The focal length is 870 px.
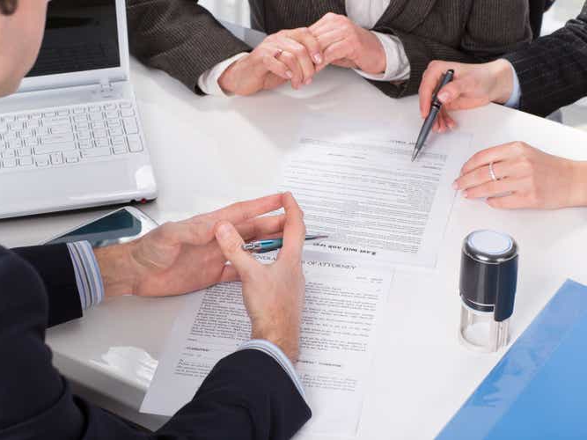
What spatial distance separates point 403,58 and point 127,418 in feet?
2.80

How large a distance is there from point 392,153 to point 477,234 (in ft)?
1.32

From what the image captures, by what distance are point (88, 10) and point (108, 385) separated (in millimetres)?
632

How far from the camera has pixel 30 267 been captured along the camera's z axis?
787 millimetres

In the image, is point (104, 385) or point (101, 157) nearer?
point (104, 385)

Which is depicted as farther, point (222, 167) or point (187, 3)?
point (187, 3)

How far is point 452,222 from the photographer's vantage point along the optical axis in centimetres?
130

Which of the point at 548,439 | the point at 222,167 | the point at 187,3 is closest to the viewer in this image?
the point at 548,439

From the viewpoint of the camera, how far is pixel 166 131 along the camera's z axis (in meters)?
1.49

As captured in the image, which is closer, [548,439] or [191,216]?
[548,439]

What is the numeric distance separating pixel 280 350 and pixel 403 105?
66cm

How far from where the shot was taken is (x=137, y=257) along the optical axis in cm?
120

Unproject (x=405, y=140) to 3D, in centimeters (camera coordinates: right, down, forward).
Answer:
(19, -13, 146)

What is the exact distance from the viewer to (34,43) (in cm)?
86

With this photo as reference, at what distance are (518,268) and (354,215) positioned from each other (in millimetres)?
250

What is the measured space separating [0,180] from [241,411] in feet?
1.94

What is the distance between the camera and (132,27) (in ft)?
5.55

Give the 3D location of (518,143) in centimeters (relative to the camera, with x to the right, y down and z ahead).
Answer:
(35, -12, 136)

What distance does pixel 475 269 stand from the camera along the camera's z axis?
3.37 feet

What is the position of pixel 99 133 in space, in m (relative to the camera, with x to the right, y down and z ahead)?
(-0.31, -0.14, 1.41)

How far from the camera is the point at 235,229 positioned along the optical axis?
1.20 meters

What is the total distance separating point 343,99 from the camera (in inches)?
61.9

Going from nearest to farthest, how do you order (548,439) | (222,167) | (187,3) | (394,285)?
(548,439) → (394,285) → (222,167) → (187,3)
